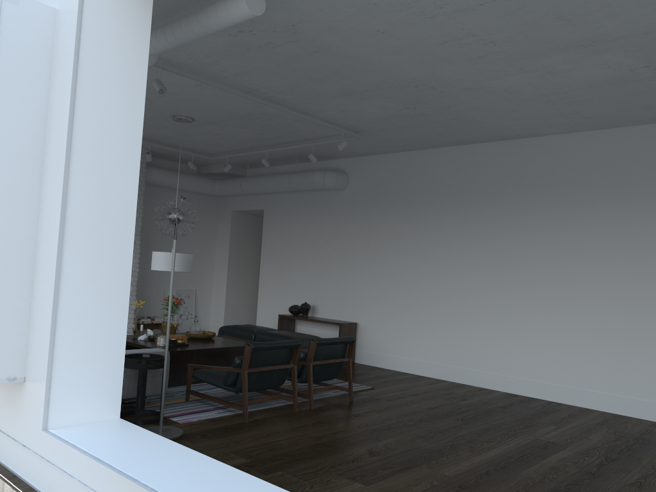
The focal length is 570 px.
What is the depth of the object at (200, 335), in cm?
741.7
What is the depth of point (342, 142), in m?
7.13
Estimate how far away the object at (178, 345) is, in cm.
658.5
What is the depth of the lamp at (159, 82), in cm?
523.0
